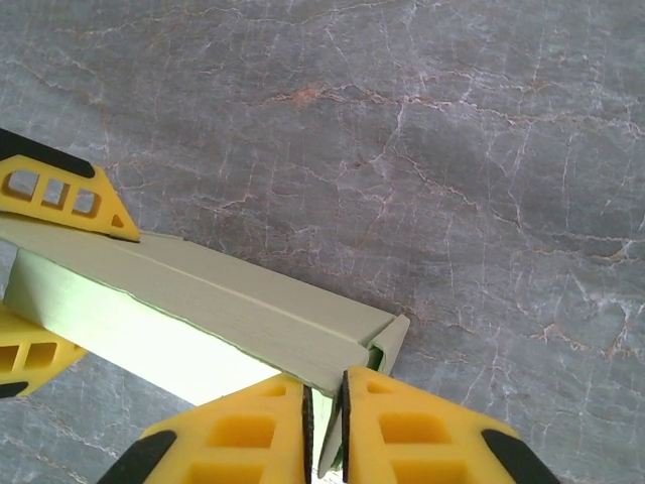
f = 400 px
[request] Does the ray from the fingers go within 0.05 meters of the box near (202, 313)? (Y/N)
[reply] Y
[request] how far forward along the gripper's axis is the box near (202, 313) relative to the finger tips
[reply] 0.6 inches
